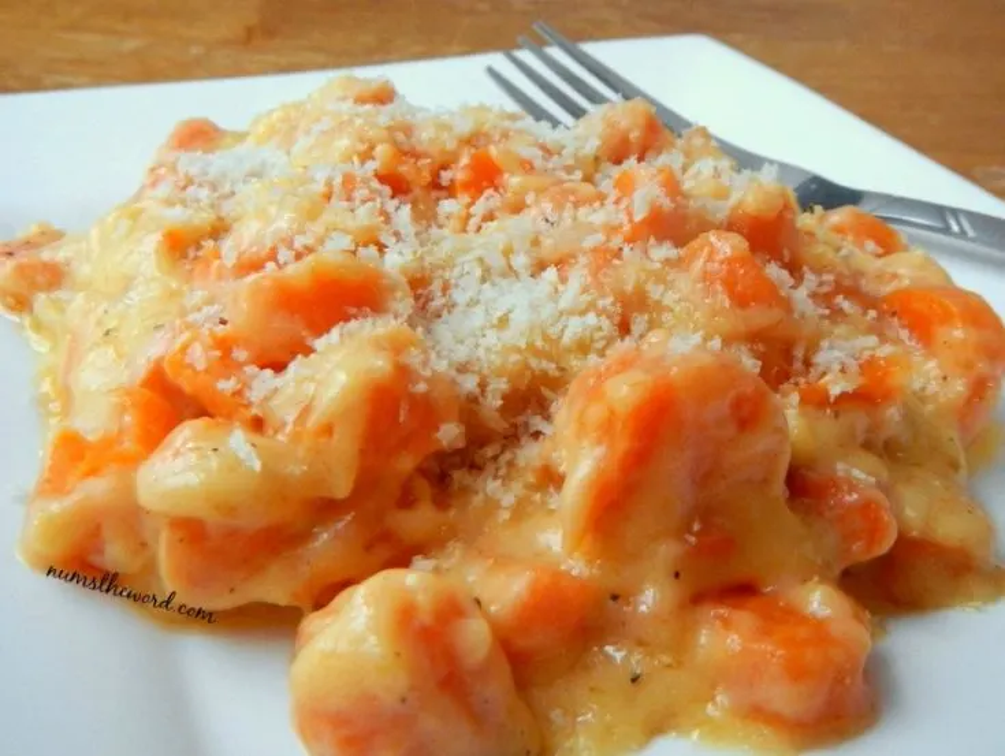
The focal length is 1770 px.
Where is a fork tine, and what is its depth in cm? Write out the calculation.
Position in the image: (610, 77)
Endpoints: (533, 23), (687, 129)
Size in pixels = √((687 - 533)² + (129 - 23)²) = 187 px
Real size ≈ 3.3 cm
Distance from the camera = focal length · real size / size in pixels = 1770 · 3.3 / 187 = 31.2 cm
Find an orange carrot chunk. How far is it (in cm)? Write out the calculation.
Position in the image: (844, 513)
Endpoints: (791, 470), (889, 548)
Size in pixels = √((889 - 791)² + (548 - 470)²) = 125 px
Real size ≈ 1.5 cm
Distance from the camera = focal length · real size / size in pixels = 1770 · 1.5 / 125 = 21.2 cm
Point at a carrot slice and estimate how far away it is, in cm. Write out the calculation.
Position in the image: (304, 304)
Endpoints: (229, 331), (387, 275)
Size in pixels = √((387 - 229)² + (331 - 275)²) = 168 px
Real size ≈ 2.0 cm
Distance from the camera = focal length · real size / size in pixels = 1770 · 2.0 / 168 = 21.1 cm
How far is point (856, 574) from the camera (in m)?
0.217
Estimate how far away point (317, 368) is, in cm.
21.0
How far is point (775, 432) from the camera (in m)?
0.204
